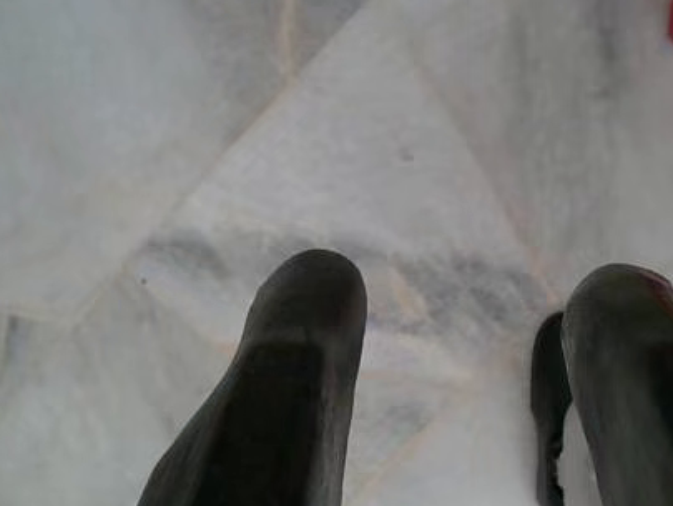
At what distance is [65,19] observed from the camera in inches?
28.12

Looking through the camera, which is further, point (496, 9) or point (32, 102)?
point (32, 102)

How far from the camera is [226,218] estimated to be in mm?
672

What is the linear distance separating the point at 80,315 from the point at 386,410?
0.316 m

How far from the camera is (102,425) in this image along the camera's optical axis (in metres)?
0.691

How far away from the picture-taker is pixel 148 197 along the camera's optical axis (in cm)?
68.9

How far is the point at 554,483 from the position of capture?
1.960 ft

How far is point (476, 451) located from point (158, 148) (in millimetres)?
422

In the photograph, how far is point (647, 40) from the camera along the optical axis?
606mm

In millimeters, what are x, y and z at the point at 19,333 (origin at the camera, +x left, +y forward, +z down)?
(313, 711, 81)

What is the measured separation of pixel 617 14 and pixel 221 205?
41.6cm

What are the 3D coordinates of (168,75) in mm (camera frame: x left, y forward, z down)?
(162, 689, -173)

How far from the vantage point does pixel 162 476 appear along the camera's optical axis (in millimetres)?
64

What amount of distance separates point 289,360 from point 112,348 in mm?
660

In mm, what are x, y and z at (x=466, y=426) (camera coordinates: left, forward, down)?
(-120, 618, 162)

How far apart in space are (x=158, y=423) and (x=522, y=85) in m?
0.477

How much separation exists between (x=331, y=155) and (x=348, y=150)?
0.054 feet

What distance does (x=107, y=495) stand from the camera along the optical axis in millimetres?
688

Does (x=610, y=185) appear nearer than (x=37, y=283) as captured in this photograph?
Yes

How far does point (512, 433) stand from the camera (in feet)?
2.004

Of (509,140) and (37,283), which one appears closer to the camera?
(509,140)
